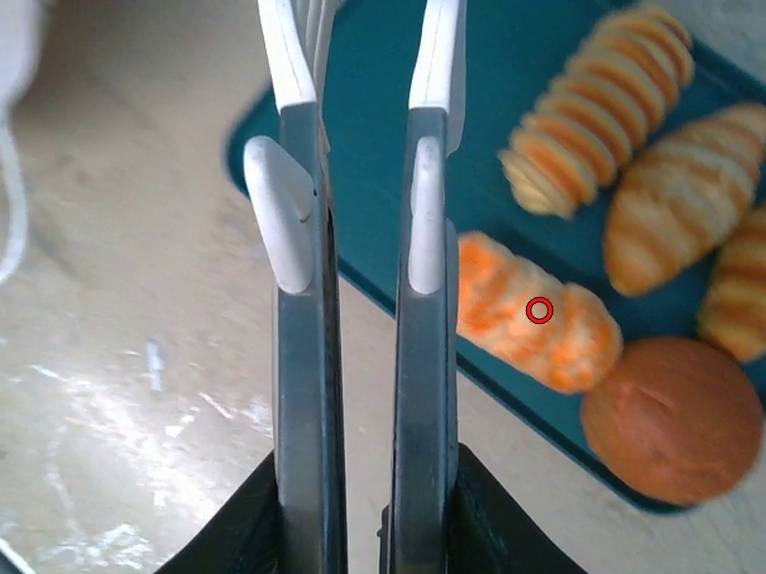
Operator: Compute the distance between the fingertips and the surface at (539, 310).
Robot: 201 mm
